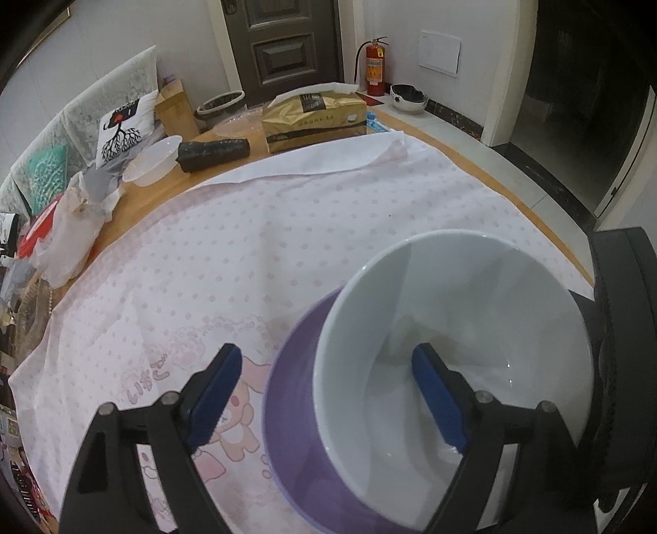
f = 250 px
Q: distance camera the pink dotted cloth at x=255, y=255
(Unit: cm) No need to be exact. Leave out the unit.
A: 25
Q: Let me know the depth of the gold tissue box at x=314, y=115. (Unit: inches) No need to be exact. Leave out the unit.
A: 12
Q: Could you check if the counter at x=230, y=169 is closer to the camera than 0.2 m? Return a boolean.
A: false
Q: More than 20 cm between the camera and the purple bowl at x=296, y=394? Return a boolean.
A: false
